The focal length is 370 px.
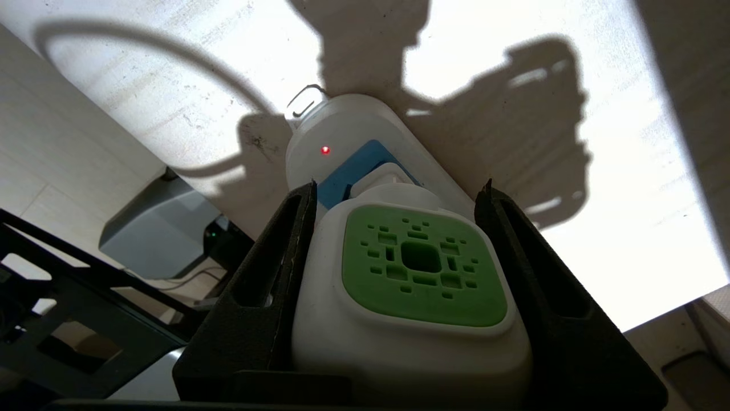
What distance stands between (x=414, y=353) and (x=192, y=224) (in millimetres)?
683

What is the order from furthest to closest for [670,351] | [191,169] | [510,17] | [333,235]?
1. [670,351]
2. [191,169]
3. [510,17]
4. [333,235]

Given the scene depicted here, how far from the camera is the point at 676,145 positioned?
0.552 ft

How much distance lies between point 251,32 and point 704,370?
5.713ft

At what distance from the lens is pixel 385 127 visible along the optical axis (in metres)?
0.144

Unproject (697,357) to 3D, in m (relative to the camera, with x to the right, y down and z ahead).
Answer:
(1.136, 0.504, 1.259)

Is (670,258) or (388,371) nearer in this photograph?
(388,371)

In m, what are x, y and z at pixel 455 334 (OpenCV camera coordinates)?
(0.017, 0.023, 0.068)

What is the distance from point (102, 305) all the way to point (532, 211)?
0.991 feet

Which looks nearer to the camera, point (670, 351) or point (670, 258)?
point (670, 258)

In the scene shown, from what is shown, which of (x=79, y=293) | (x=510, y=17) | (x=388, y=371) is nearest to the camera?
(x=388, y=371)

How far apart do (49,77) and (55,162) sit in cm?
20.0

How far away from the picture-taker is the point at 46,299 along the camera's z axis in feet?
0.924

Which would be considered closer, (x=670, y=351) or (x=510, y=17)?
(x=510, y=17)

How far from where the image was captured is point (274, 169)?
172 millimetres

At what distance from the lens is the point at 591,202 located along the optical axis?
181 millimetres

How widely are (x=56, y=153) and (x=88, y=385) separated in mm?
789

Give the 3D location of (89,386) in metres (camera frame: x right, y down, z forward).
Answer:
(-0.244, 0.156, 0.324)

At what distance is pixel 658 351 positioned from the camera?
131.8cm

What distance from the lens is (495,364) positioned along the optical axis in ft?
0.219

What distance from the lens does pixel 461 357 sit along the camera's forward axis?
6.6 centimetres

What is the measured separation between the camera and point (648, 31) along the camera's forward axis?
143mm
